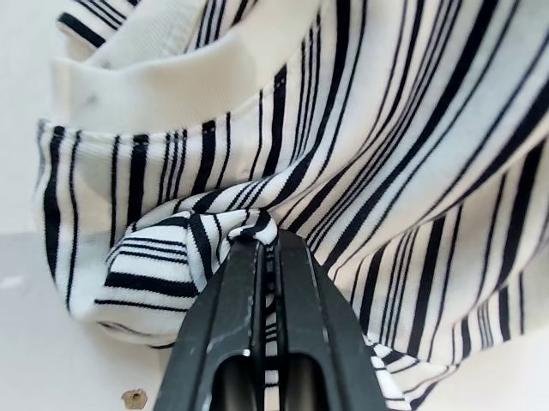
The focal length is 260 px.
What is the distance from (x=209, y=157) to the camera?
88 mm

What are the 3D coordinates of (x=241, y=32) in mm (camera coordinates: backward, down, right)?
(-79, -57, -9)

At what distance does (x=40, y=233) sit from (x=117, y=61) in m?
0.061

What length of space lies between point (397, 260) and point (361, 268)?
0.013m

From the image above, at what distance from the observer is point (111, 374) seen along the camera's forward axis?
0.311 ft

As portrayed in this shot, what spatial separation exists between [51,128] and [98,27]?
3.7cm

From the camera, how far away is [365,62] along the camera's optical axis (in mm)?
81

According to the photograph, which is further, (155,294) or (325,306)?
(155,294)

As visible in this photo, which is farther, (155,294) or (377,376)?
(155,294)

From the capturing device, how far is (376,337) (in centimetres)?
10.3

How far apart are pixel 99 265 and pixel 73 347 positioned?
0.107 feet

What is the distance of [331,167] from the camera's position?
88mm

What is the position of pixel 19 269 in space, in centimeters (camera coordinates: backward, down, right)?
(-8.5, 1.6, -8.4)

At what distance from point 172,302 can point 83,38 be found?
0.300 ft

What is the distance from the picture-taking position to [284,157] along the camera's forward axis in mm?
91

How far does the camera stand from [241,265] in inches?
2.85

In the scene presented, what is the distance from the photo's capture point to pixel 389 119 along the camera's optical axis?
85mm

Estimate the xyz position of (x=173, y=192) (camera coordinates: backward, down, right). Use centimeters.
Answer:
(-9.0, -1.0, -3.4)

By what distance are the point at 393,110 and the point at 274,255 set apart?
0.061 metres

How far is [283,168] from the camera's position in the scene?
0.301 feet
